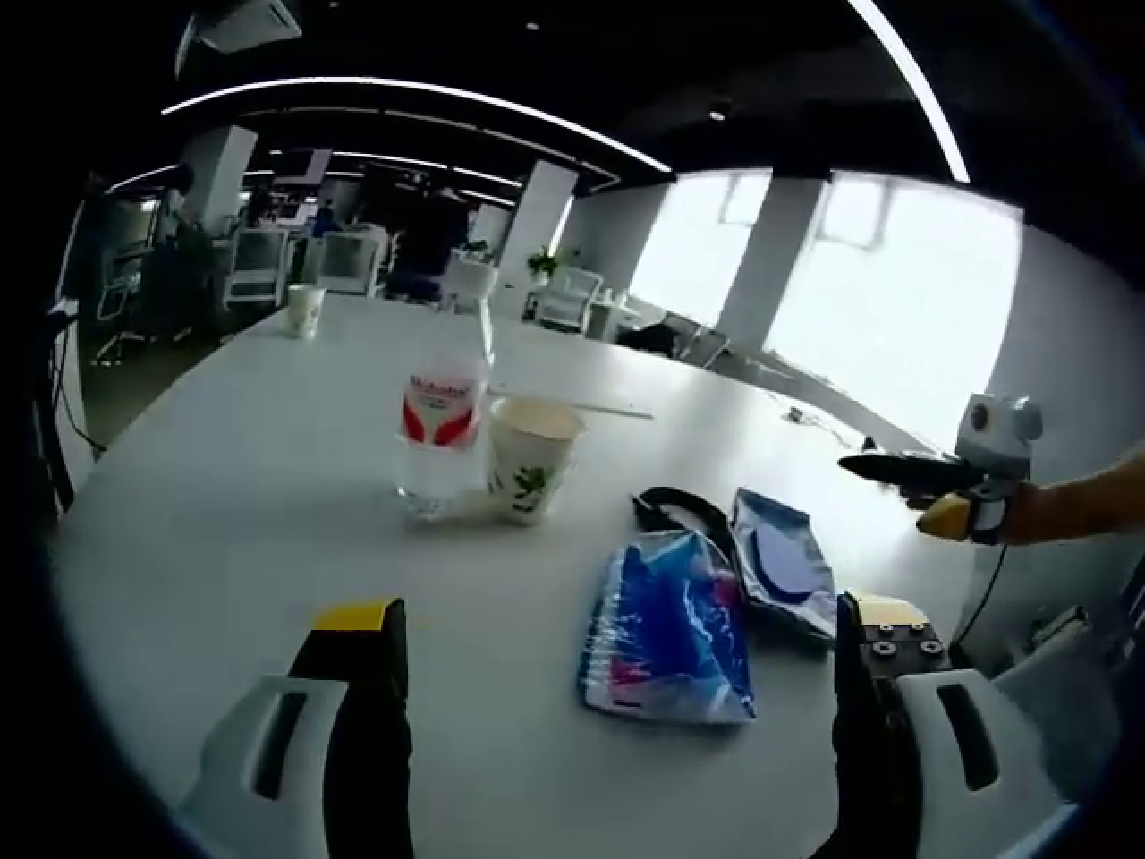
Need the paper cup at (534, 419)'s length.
96 mm
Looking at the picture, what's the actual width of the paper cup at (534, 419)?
56 mm
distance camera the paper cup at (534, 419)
299 mm
